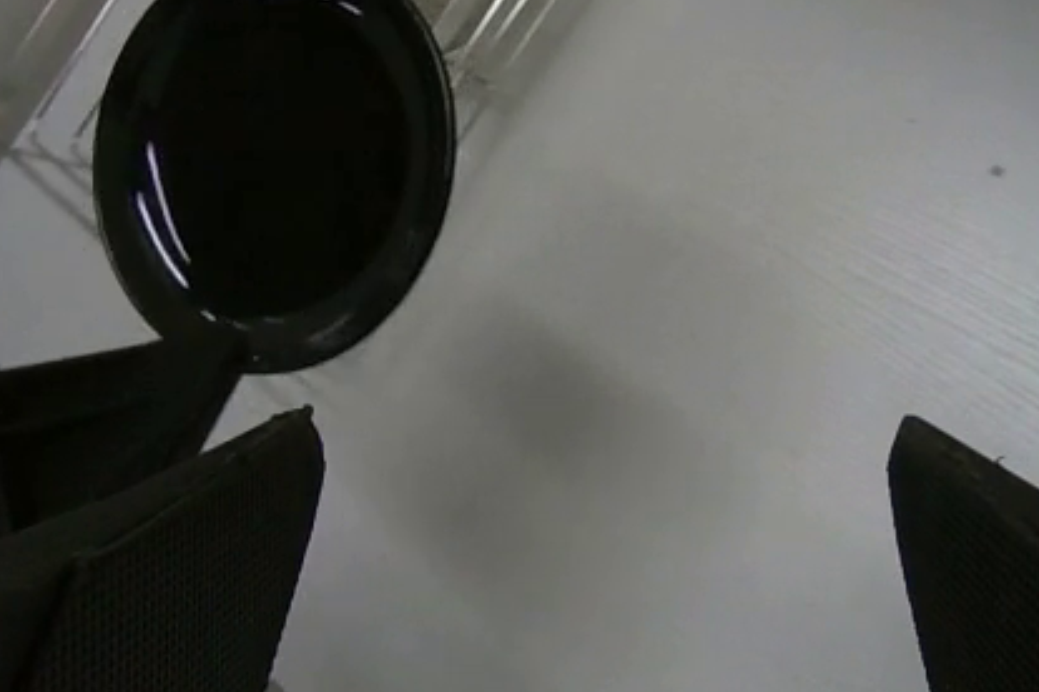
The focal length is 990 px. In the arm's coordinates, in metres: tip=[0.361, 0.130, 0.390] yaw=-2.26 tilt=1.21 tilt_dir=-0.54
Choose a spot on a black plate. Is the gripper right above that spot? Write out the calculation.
Black plate: pixel (274, 149)
Spot straight below the gripper: (901, 569)
Error right in the image ≈ -0.190 m
Error up in the image ≈ 0.141 m
Image right, in the arm's axes = (cos(yaw), sin(yaw)) = (cos(-2.26), sin(-2.26)) = (-0.636, -0.772)
Image up, in the arm's axes = (-sin(yaw), cos(yaw)) = (0.772, -0.636)
Move = error right × image right + error up × image up = -0.190 × (-0.636, -0.772) + 0.141 × (0.772, -0.636) = (0.230, 0.057) m
New position = tip + move = (0.361, 0.130) + (0.230, 0.057) = (0.591, 0.187) m
Distance to move = √(0.230² + 0.057²) = 0.237 m
Lined up (within 0.02 m)? 0.237 ≥ 0.02, so no
